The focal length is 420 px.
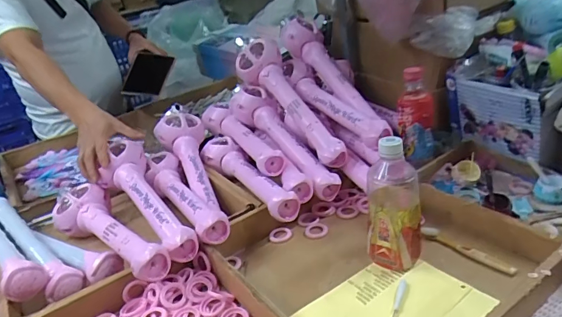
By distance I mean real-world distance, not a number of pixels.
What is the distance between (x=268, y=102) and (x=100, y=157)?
1.107 feet

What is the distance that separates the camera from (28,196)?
93.1 centimetres

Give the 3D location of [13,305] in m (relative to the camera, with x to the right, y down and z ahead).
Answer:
(-0.372, 0.205, 0.578)

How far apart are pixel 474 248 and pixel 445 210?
7.9 centimetres

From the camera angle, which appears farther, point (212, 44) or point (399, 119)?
point (212, 44)

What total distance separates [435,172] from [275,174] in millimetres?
289

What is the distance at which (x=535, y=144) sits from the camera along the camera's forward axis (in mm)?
703

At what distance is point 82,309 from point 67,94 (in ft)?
1.476

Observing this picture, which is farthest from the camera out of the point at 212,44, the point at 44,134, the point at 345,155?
the point at 212,44

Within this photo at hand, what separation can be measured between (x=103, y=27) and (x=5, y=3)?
384mm

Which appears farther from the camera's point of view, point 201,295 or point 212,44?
point 212,44

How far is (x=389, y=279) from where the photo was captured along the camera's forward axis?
565 mm

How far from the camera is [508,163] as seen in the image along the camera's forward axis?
738mm

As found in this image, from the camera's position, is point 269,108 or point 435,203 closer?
point 435,203

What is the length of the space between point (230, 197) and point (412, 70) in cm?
38.3

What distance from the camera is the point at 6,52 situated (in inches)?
34.02

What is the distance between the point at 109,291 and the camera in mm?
572

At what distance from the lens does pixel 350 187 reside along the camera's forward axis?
0.760m

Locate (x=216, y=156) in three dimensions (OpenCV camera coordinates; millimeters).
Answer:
(-131, -4, 847)

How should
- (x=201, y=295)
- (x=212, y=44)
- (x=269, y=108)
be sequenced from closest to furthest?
(x=201, y=295) < (x=269, y=108) < (x=212, y=44)

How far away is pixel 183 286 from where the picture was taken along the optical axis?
1.918 ft

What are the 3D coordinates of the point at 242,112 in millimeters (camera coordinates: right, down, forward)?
(-80, -95, 860)

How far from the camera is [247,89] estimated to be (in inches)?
35.31
